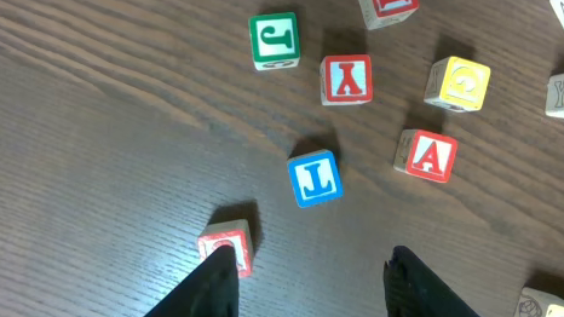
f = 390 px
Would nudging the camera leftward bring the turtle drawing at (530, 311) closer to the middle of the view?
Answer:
No.
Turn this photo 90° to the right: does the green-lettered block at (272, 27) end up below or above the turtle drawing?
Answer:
Above.
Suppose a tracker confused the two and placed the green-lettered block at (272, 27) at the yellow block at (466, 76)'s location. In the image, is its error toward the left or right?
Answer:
Right.
